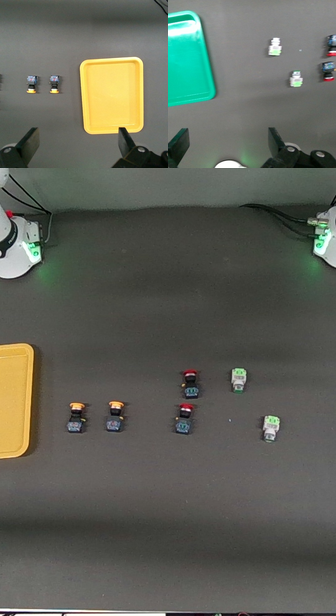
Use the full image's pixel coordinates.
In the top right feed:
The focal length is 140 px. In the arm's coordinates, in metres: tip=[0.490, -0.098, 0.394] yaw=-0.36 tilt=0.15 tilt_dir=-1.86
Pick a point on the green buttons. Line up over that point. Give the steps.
Green buttons: pixel (275, 47)
Spot straight below the gripper: (233, 77)
Error right in the image: about 0.156 m
Error up in the image: about 0.115 m
Image right, in the arm's axes = (cos(yaw), sin(yaw)) = (cos(-0.36), sin(-0.36)) = (0.936, -0.352)
Image up, in the arm's axes = (-sin(yaw), cos(yaw)) = (0.352, 0.936)
Move = error right * image right + error up * image up = 0.156 * (0.936, -0.352) + 0.115 * (0.352, 0.936) = (0.186, 0.053) m
Target = tip + move = (0.490, -0.098) + (0.186, 0.053) = (0.676, -0.045) m
Distance to move = sqrt(0.186^2 + 0.053^2) = 0.193 m
Already lined up (within 0.02 m)? 0.193 >= 0.02, so no
